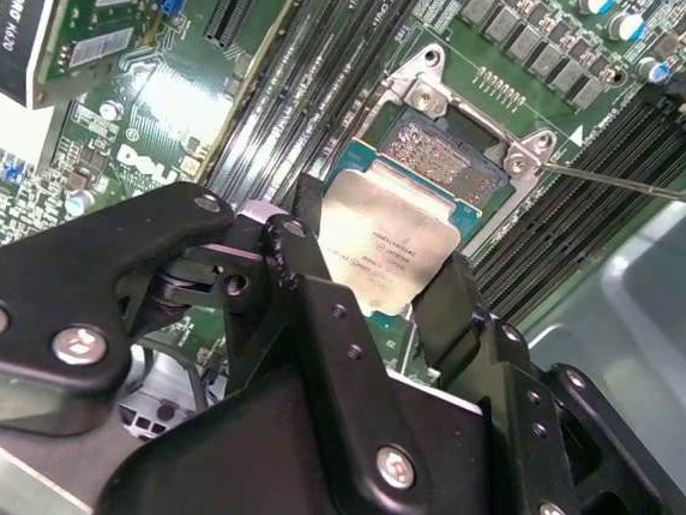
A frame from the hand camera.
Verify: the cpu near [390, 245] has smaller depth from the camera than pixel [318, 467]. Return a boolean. false
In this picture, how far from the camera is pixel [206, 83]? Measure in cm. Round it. About 18 centimeters.
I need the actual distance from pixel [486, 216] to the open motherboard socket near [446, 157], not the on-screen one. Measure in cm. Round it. About 3 centimeters.
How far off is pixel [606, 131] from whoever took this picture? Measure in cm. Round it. 18 centimeters, roughly.
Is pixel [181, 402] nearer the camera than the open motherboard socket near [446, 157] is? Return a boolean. false
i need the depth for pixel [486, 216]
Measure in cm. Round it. I'd say 20 centimeters.
